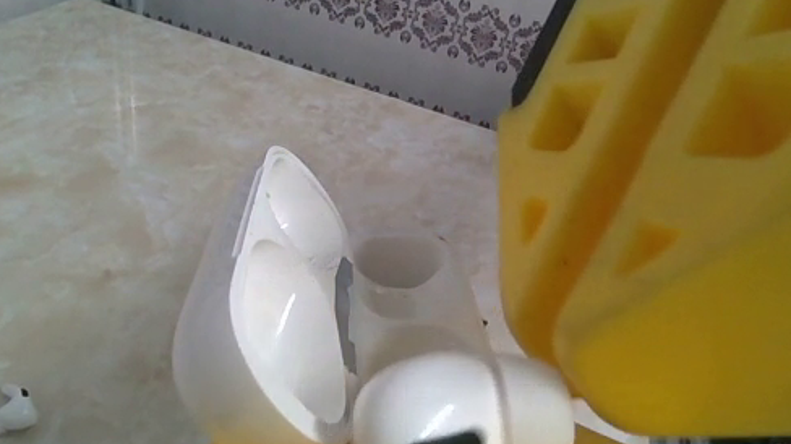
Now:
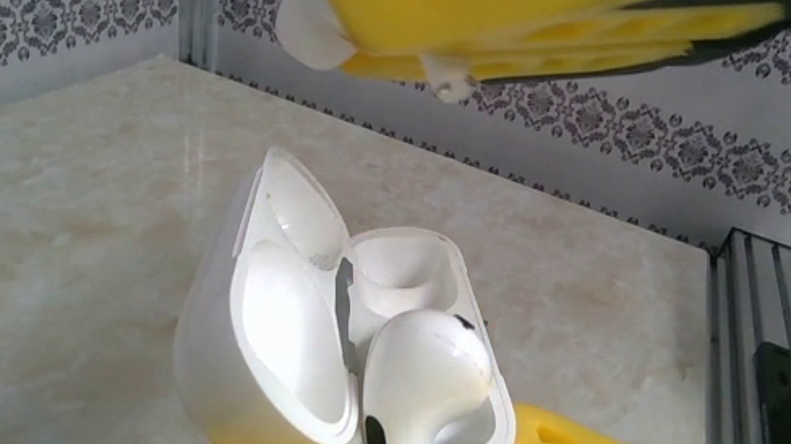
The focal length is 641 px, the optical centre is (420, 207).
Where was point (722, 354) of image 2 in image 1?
hidden
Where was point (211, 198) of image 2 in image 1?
[141, 145]
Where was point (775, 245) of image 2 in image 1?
hidden
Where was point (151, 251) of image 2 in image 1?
[78, 202]
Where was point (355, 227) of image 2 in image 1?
hidden
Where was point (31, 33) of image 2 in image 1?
out of view
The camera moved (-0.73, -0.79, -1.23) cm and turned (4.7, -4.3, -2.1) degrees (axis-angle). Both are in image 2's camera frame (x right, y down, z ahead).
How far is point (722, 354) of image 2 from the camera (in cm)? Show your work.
Match in image 1: hidden, so can't triangulate
Depth: about 52.5 cm
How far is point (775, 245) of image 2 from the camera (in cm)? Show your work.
Match in image 1: hidden, so can't triangulate
Depth: about 70.8 cm
